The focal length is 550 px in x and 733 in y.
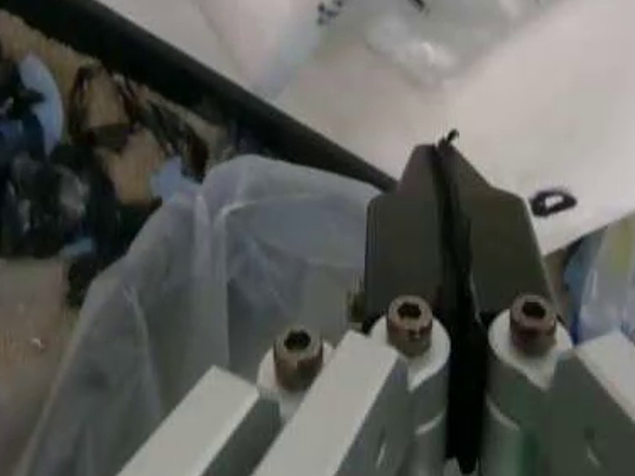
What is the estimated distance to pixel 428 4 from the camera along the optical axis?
0.393 meters

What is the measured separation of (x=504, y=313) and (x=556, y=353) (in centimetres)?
1.0

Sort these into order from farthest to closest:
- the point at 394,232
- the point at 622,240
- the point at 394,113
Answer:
the point at 622,240 > the point at 394,113 > the point at 394,232

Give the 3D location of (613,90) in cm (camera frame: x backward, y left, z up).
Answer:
(-49.8, -29.6, 10.9)

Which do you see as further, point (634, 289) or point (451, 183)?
point (634, 289)

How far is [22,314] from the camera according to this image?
411 millimetres

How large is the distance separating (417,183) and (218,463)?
0.069 m

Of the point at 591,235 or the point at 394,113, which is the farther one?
the point at 591,235

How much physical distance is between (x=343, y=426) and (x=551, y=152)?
1.911 feet

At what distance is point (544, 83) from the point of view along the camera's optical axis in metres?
0.496

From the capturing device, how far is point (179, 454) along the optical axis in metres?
0.072

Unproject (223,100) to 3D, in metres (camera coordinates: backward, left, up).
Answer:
(-0.525, 0.085, 0.098)

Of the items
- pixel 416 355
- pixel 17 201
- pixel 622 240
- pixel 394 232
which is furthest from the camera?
pixel 622 240

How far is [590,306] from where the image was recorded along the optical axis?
716 millimetres

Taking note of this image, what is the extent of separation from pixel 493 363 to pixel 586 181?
61.9cm

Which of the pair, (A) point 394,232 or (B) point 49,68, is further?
(B) point 49,68

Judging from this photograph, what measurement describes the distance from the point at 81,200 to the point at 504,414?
41.4 cm

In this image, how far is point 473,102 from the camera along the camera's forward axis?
1.713 feet

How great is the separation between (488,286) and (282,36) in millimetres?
218

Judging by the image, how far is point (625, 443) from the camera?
0.211ft

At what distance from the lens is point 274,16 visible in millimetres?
289

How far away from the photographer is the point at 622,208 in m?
0.667

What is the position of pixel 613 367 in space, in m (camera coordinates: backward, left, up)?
(-0.069, -0.040, -0.013)
